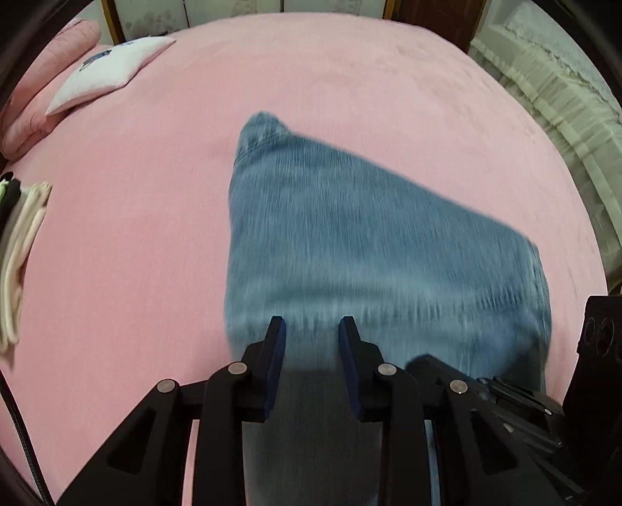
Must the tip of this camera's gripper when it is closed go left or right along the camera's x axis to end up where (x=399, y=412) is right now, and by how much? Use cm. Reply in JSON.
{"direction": "right", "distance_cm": 2.7}

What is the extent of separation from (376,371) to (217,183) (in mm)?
205

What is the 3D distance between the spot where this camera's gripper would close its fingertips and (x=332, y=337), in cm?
2.3

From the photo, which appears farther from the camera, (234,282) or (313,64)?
(313,64)

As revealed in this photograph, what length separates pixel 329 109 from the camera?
253mm

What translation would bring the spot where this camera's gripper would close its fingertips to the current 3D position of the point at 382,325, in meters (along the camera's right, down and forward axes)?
(0.047, 0.005, 0.017)

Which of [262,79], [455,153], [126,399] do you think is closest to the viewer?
[126,399]

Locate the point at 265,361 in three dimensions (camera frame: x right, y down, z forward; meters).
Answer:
(-0.018, 0.039, 0.089)

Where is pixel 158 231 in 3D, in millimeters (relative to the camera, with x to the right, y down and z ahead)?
(-139, -30, 187)

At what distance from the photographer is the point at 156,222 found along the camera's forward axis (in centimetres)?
19.1

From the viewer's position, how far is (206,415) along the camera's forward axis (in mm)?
57

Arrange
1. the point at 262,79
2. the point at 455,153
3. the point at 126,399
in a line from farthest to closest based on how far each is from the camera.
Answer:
the point at 262,79
the point at 455,153
the point at 126,399

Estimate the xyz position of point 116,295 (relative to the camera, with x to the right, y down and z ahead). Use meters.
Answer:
(-0.176, 0.028, 0.164)

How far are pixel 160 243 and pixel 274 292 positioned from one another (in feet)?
0.388

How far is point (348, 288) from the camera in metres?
0.155

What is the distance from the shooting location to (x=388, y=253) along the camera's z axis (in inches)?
6.58

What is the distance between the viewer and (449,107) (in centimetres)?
27.8

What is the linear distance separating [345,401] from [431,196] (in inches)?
7.36

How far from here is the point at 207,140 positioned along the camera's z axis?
0.231 metres

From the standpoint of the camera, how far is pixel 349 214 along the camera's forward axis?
177 millimetres

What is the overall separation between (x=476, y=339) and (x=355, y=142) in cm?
22.1

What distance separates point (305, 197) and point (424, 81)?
0.380m

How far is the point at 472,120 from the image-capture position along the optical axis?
0.269m

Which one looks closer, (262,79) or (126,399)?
(126,399)

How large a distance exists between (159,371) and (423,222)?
0.242 m

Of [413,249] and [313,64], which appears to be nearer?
[413,249]

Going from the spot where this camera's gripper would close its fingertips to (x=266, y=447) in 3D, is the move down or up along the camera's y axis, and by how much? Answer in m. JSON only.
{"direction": "down", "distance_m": 0.088}
